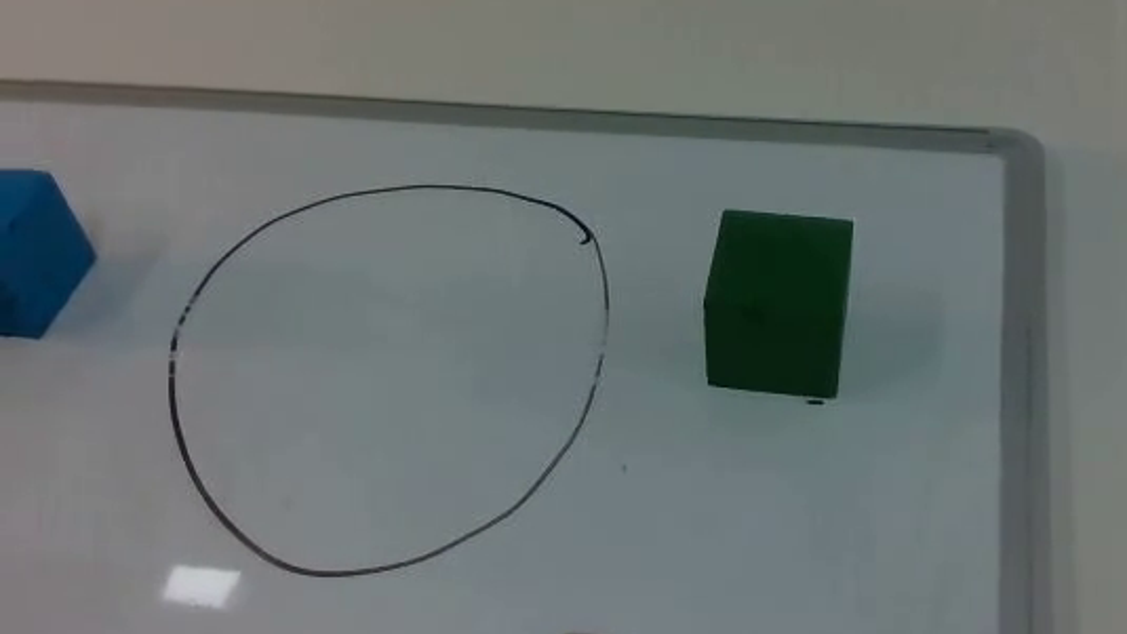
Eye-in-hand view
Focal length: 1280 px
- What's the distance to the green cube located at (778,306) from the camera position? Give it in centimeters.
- 45.1 cm.
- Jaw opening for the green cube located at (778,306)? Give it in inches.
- 2.0 in.
